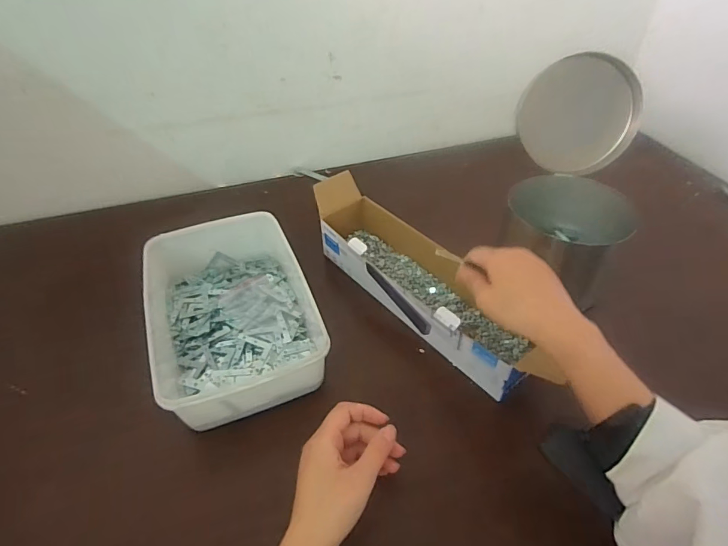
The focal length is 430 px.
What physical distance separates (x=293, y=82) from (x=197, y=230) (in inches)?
13.29

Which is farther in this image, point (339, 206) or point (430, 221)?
point (430, 221)

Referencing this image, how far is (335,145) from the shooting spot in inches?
33.55

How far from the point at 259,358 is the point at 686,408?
2.090ft

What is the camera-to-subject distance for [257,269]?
611 mm

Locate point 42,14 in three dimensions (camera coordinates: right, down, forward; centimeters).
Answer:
(-44.9, -36.1, 59.9)

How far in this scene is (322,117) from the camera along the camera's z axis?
80.7 cm

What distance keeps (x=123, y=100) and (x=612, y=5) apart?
909 millimetres

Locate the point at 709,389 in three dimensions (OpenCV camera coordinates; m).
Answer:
(0.510, 0.172, 0.634)

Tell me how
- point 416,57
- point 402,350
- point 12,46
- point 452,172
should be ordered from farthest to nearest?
point 452,172 > point 416,57 > point 12,46 > point 402,350

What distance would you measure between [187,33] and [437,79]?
45.2 cm

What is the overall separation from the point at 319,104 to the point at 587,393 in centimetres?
65.5

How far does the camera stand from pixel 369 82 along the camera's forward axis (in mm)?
800

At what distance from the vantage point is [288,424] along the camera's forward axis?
509mm

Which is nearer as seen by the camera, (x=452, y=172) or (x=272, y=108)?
(x=272, y=108)

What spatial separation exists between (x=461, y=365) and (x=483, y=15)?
0.654 metres

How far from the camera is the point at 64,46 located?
62.8cm

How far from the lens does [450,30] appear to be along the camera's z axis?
0.783 metres

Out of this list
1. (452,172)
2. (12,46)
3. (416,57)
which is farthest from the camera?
(452,172)

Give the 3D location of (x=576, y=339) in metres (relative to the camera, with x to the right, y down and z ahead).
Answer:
(0.183, 0.057, 0.369)

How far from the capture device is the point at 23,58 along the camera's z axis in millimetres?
632

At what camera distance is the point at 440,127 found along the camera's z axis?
91.1cm
